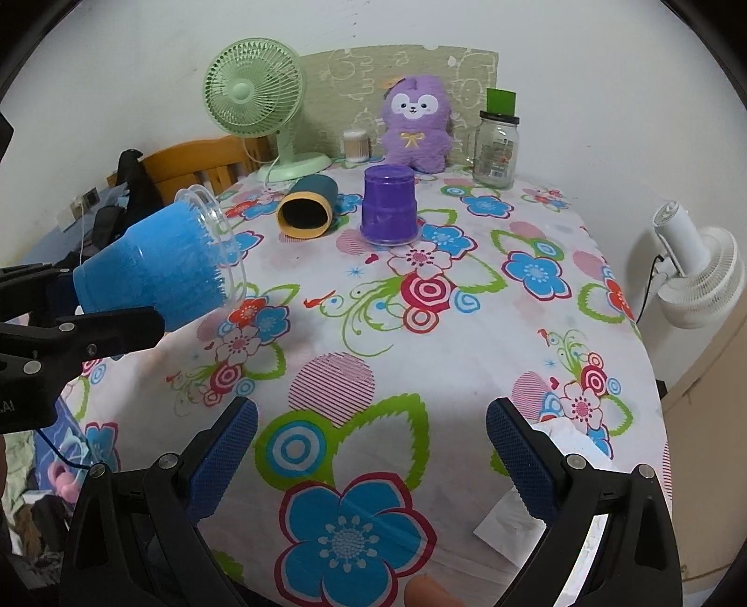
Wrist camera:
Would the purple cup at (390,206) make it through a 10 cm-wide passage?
Yes
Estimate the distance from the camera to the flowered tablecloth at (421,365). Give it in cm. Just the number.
20
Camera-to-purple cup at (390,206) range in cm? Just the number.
28
